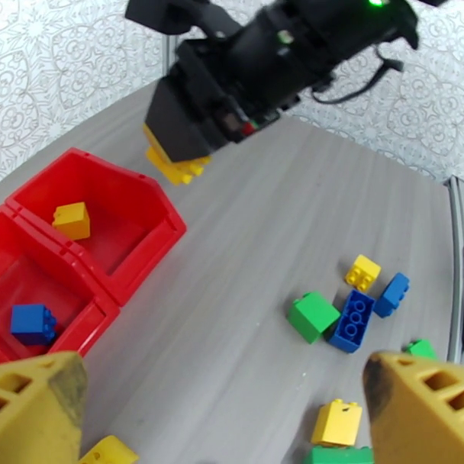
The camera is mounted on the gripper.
Question: If you pull the small blue brick @ (387, 305) toward the centre of the photo, on which side of it are you, left or right?
Answer: left

Question: If a wiper moved leftward across the whole photo, which would it pass later, the green lego @ (313, 314) or the small blue brick @ (387, 305)?
Answer: the green lego

Question: Using top-left origin pixel coordinates, which of the small blue brick @ (387, 305) or the yellow brick @ (338, 421) has the minimum vertical coordinate?
Answer: the small blue brick

